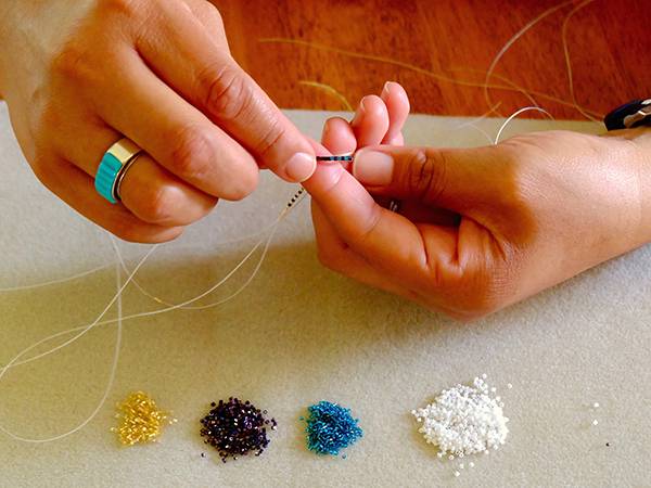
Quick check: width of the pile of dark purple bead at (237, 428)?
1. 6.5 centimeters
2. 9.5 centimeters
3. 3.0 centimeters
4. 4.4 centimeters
3.
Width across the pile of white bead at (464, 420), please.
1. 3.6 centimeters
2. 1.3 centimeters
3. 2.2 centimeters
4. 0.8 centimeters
1.
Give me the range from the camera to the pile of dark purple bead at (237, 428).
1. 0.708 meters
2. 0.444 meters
2.
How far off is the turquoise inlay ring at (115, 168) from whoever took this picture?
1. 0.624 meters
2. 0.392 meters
2.
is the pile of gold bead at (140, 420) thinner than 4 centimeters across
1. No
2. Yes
2.
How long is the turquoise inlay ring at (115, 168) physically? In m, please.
0.023 meters
